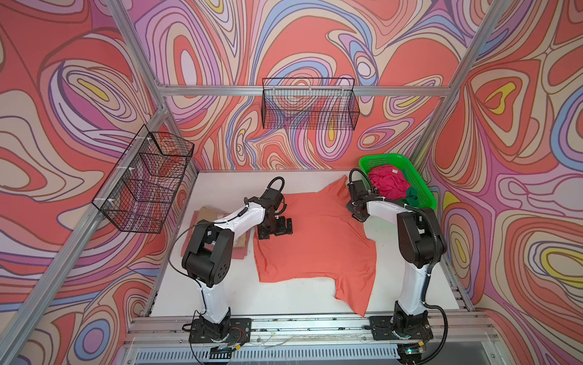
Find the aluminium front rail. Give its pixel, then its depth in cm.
(447, 328), 70.6 cm
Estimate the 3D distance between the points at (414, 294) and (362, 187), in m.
0.385
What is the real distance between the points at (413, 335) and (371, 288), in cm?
19.0
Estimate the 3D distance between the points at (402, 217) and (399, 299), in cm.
29.0
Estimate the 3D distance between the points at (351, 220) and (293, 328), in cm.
50.5
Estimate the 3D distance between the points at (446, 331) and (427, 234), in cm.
39.1
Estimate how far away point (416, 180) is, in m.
1.099
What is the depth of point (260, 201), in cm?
70.6
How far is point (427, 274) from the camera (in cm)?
56.5
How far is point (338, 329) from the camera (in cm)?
76.0
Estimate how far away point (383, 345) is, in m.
0.726
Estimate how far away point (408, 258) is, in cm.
56.2
